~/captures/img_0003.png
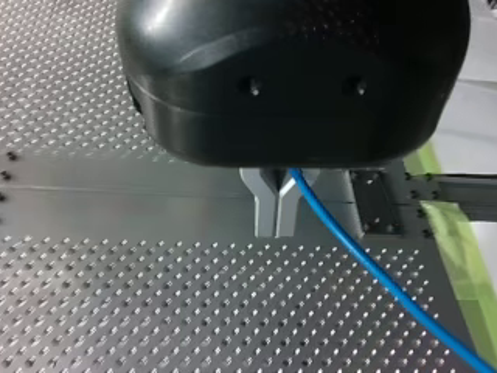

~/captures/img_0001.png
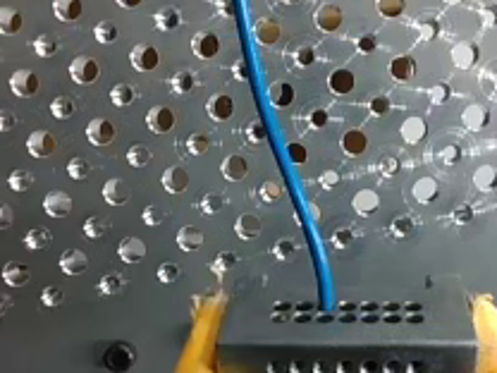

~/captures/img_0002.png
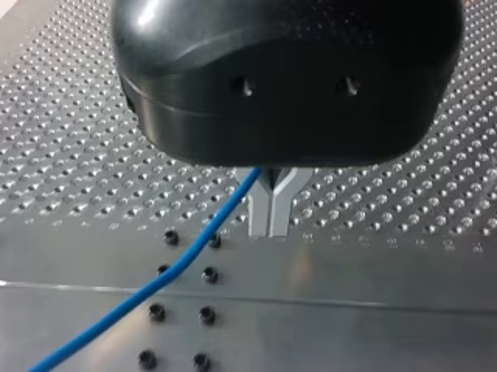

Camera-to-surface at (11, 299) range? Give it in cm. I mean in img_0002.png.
28.5 cm.

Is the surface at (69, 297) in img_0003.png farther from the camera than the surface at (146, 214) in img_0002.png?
Yes.

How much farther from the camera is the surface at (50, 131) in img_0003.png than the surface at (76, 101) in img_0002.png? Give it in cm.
14.3 cm.

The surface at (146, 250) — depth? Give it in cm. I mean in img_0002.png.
32.0 cm.

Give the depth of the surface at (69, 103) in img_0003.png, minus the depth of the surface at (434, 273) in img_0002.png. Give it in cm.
30.7 cm.

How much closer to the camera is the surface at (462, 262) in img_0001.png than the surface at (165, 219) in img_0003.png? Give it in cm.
30.8 cm.

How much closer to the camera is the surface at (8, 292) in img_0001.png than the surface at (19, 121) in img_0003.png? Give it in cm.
34.3 cm.

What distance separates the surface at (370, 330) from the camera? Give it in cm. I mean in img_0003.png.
49.4 cm.

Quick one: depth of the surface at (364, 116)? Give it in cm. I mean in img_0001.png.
23.1 cm.

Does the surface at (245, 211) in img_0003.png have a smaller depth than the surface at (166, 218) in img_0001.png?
No.

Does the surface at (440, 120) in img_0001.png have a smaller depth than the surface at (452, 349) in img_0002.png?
Yes.

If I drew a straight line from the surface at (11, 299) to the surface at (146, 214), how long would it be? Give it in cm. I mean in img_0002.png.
10.5 cm.

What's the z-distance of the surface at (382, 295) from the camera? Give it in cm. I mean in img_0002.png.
30.5 cm.

